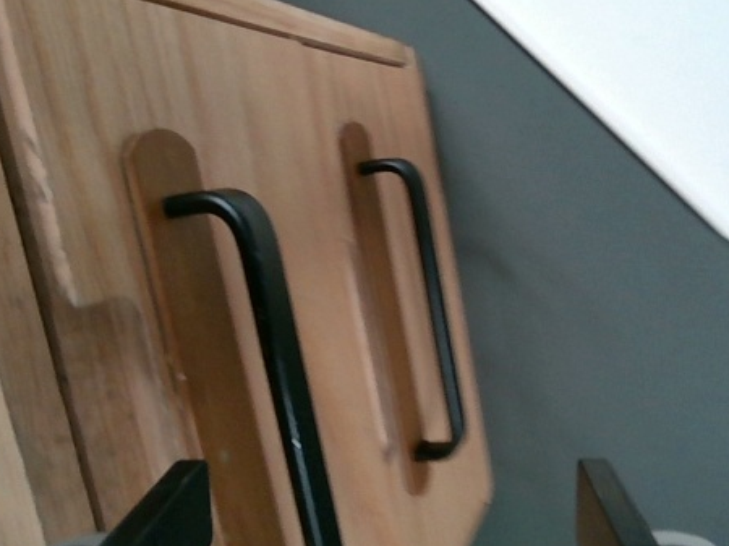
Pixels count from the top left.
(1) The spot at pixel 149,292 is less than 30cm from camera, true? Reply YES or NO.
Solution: YES
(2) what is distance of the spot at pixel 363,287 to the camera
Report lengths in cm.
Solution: 32.2
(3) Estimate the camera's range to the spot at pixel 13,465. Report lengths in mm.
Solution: 161
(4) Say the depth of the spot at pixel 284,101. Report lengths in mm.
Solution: 275
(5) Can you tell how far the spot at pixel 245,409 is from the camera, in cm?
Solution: 22.0
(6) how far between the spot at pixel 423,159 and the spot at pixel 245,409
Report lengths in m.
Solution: 0.249
